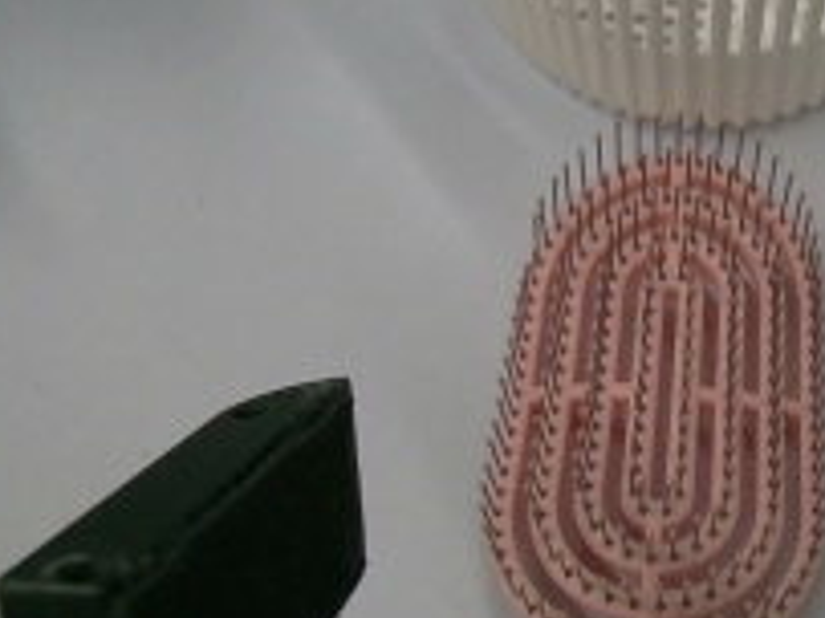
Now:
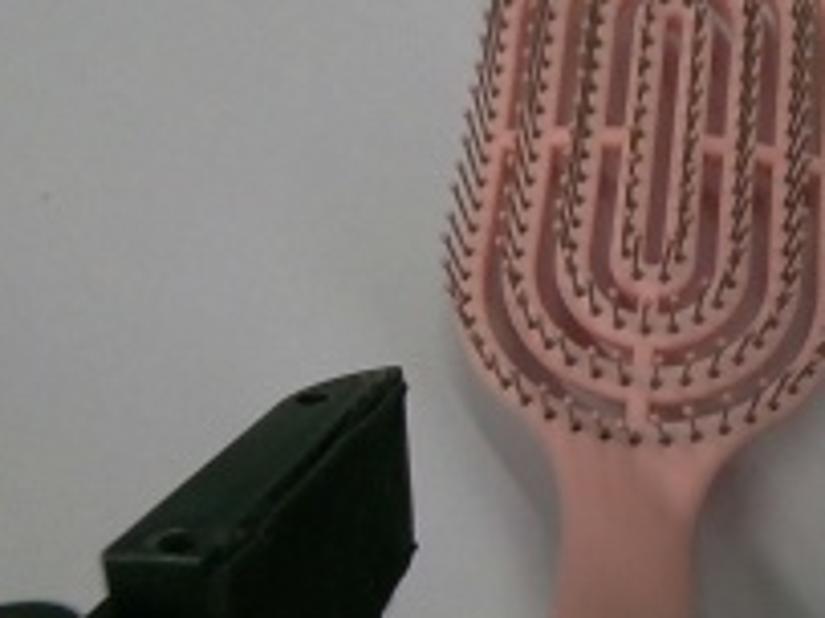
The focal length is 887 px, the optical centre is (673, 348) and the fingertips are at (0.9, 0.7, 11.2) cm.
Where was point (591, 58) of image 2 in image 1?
[603, 326]
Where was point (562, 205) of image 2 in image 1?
[579, 453]
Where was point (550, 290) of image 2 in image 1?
[570, 526]
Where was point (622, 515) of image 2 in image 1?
out of view
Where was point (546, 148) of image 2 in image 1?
[565, 402]
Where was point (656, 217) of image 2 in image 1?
[659, 459]
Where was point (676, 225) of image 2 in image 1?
[676, 466]
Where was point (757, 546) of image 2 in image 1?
out of view
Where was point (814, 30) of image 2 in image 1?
[788, 295]
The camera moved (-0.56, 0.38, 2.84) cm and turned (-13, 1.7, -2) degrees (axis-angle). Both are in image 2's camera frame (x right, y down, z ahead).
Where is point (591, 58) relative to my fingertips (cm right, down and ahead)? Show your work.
Same point in image 1: (603, 326)
Lens distortion: small
Corrected for the turn = (603, 326) rotated by (13, -1.7, 2) degrees = (578, 117)
Shift in y = 117 - 58 = 59 px
Pixels from centre = 117 - 348 = -231 px
Depth = (focal length * move down - pixels from centre * move ahead) / shift = (887 * 0.38 - (-231) * 2.84) / 59 = (337.06 - (-656.04)) / 59 = 993.1 / 59 = 16.8 cm
Right of the camera = (x - centre x) * depth / focal length = (591 - 673) * 16.8 / 887 = -1.6 cm
Down from the camera = (y - centre y) * depth / focal length = (58 - 348) * 16.8 / 887 = -5.5 cm
From the fingertips = (right, down, depth) - fingertips = (-1.6, -5.5, 16.8) - (0.9, 0.7, 11.2) = (-2.5, -6.2, 5.6) cm
Would the fingertips close on that exact spot? no
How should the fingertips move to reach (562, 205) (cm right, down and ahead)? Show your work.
Same point in image 1: (579, 453)
Lens distortion: small
Corrected for the turn = (579, 453) rotated by (13, -1.7, 2) degrees = (552, 247)
Shift in y = 247 - 205 = 42 px
Pixels from centre = 247 - 348 = -101 px
Depth = (focal length * move down - pixels from centre * move ahead) / shift = (887 * 0.38 - (-101) * 2.84) / 42 = (337.06 - (-286.84)) / 42 = 623.9 / 42 = 14.9 cm
Right of the camera = (x - centre x) * depth / focal length = (562 - 673) * 14.9 / 887 = -1.9 cm
Down from the camera = (y - centre y) * depth / focal length = (205 - 348) * 14.9 / 887 = -2.4 cm
From the fingertips = (right, down, depth) - fingertips = (-1.9, -2.4, 14.9) - (0.9, 0.7, 11.2) = (-2.8, -3.1, 3.7) cm
Would the fingertips close on that exact spot? no
